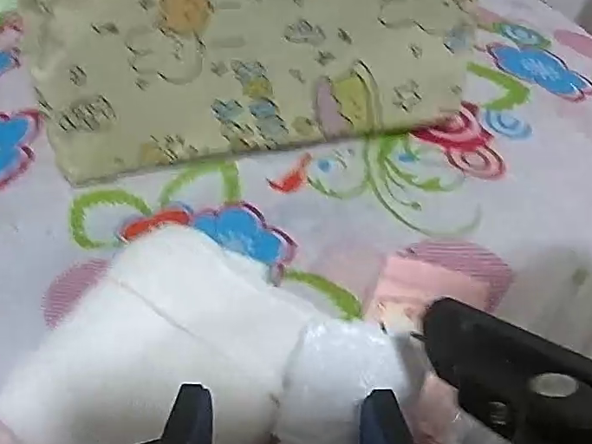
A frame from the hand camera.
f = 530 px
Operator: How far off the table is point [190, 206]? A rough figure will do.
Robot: 0.00 meters
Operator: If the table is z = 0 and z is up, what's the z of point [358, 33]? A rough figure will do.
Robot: 0.06 meters
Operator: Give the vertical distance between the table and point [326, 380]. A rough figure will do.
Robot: 0.03 meters
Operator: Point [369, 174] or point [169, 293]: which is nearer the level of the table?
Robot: Point [369, 174]
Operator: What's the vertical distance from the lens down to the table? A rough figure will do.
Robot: 0.14 meters
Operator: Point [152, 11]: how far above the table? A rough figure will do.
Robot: 0.08 meters
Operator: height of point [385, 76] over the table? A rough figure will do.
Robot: 0.04 meters
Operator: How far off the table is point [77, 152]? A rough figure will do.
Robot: 0.02 meters
